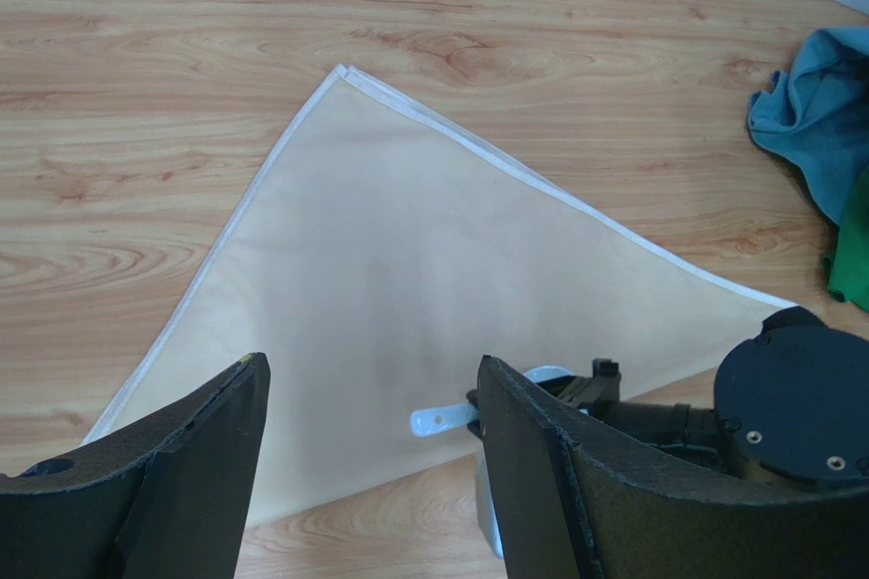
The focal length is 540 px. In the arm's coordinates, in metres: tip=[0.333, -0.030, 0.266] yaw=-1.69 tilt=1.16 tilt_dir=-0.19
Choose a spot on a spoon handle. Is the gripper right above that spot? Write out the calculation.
Spoon handle: pixel (444, 420)
Going straight down, the gripper lands at: (320, 420)
Error right in the image ~ 0.085 m
Error up in the image ~ 0.000 m
Image right, in the arm's axes = (cos(yaw), sin(yaw)) = (cos(-1.69), sin(-1.69)) = (-0.119, -0.993)
Image up, in the arm's axes = (-sin(yaw), cos(yaw)) = (0.993, -0.119)
Move = error right * image right + error up * image up = 0.085 * (-0.119, -0.993) + 0.000 * (0.993, -0.119) = (-0.010, -0.084) m
Target = tip + move = (0.333, -0.030) + (-0.010, -0.084) = (0.323, -0.114) m
Length of the move = sqrt((-0.010)**2 + (-0.084)**2) = 0.085 m
Lined up (within 0.02 m)? 0.085 >= 0.02, so no
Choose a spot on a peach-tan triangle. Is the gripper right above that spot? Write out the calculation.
Peach-tan triangle: pixel (423, 272)
Going straight down, the gripper lands at: (320, 420)
Error right in the image ~ 0.078 m
Error up in the image ~ 0.118 m
Image right, in the arm's axes = (cos(yaw), sin(yaw)) = (cos(-1.69), sin(-1.69)) = (-0.119, -0.993)
Image up, in the arm's axes = (-sin(yaw), cos(yaw)) = (0.993, -0.119)
Move = error right * image right + error up * image up = 0.078 * (-0.119, -0.993) + 0.118 * (0.993, -0.119) = (0.108, -0.091) m
Target = tip + move = (0.333, -0.030) + (0.108, -0.091) = (0.441, -0.121) m
Length of the move = sqrt(0.108**2 + (-0.091)**2) = 0.141 m
Lined up (within 0.02 m)? 0.141 >= 0.02, so no
